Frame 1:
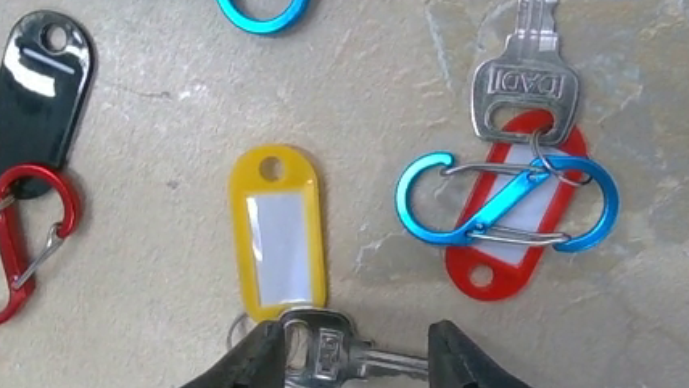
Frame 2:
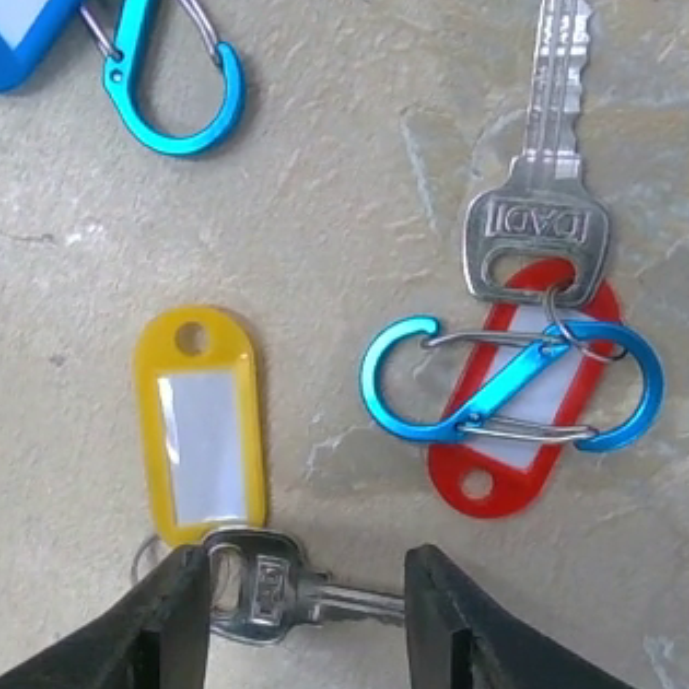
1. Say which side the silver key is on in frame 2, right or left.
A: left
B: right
B
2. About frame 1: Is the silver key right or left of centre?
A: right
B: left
A
